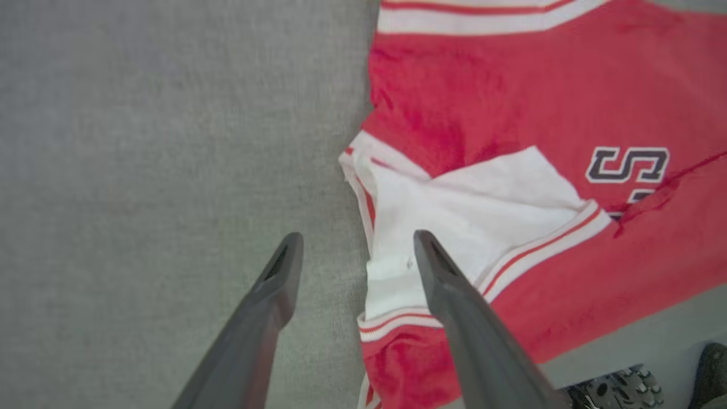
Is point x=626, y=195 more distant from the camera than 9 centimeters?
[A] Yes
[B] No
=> A
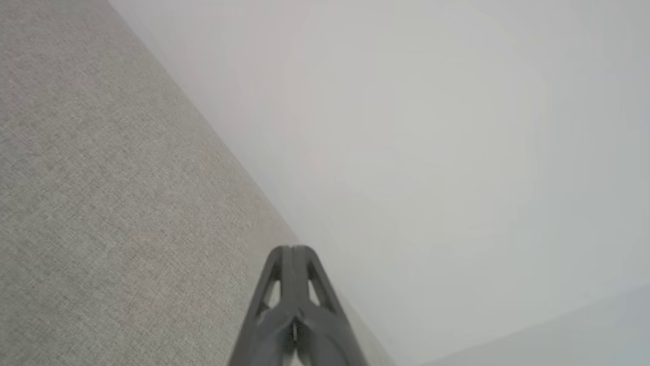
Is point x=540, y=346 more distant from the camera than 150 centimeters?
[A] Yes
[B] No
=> B
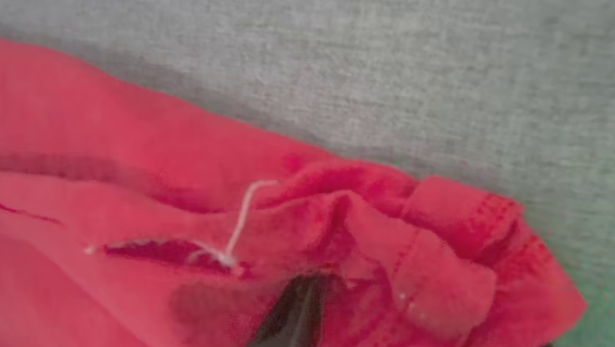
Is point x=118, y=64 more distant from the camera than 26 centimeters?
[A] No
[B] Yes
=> A
